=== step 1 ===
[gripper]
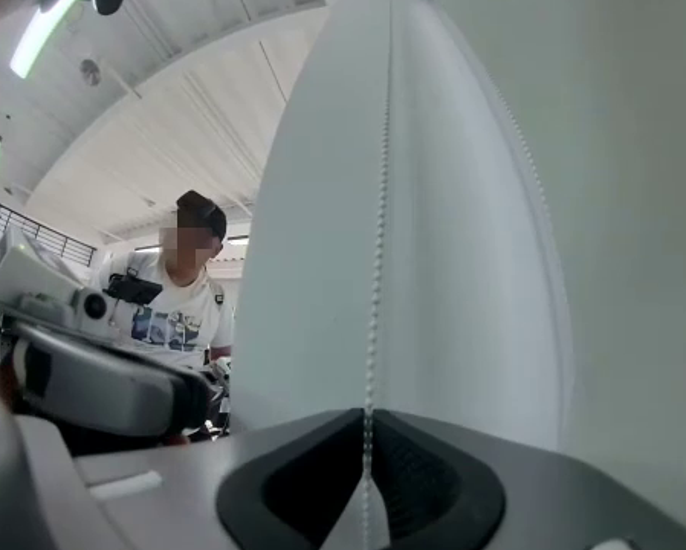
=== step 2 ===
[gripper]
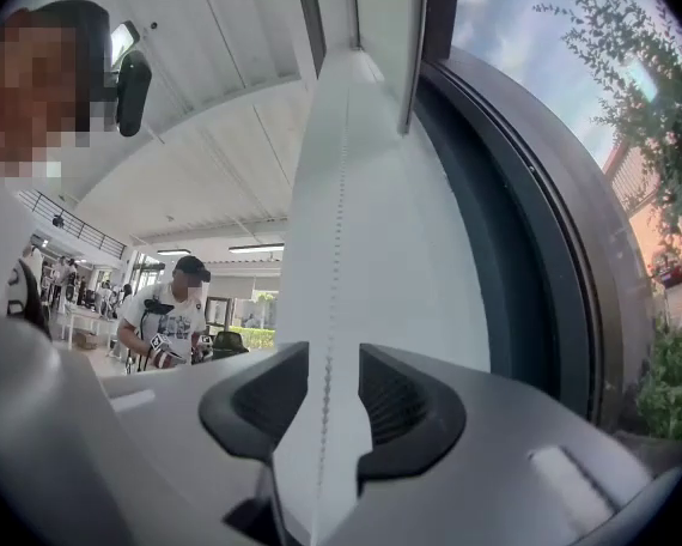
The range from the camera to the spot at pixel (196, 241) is 307 cm.
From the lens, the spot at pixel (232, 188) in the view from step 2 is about 208 cm away.
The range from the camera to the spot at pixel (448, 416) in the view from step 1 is 11 cm.
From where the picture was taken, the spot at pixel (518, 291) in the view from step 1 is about 12 cm away.
